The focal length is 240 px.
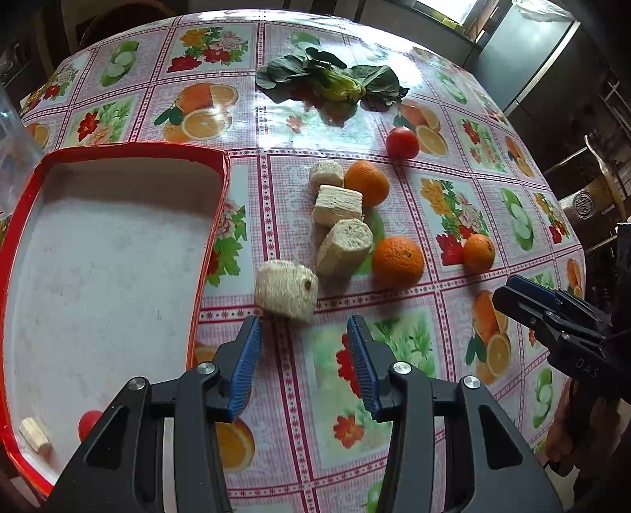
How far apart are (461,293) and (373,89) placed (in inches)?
9.36

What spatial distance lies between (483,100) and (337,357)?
519 mm

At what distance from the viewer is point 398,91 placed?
0.230 m

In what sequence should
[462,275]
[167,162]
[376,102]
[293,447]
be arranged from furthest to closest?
[376,102], [462,275], [167,162], [293,447]

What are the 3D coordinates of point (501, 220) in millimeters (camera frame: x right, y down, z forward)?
(239, -47, 219)

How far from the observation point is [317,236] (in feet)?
0.543

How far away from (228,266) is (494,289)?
243 millimetres

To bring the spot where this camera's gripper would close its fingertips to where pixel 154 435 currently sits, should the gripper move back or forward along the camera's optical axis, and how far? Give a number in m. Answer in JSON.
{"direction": "back", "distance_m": 0.078}

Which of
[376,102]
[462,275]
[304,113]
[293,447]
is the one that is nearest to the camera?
[293,447]

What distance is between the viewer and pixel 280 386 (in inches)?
5.07

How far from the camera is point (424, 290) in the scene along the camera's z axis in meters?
0.169

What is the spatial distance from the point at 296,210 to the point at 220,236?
5.6 centimetres

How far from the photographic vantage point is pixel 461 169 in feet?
0.767

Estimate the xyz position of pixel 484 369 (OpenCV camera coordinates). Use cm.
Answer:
(16.2, 9.9, 15.7)

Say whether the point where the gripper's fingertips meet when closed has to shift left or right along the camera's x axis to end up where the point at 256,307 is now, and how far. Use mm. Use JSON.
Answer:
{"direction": "left", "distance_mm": 29}

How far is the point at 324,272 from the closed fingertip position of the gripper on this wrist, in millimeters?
38

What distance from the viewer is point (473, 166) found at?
241mm

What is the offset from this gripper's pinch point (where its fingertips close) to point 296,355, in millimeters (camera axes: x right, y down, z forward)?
(-4, 22, 6)

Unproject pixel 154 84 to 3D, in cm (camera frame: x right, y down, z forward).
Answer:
(-16.6, -19.4, 17.7)

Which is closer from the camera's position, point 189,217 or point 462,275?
point 189,217

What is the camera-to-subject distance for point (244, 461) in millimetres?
107

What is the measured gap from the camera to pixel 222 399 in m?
0.066

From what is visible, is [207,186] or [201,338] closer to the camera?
[201,338]

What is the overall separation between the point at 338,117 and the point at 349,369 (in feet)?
0.728

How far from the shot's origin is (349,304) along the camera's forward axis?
154 millimetres

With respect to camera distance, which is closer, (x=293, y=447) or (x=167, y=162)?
(x=293, y=447)

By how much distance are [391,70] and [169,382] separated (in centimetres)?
35.6
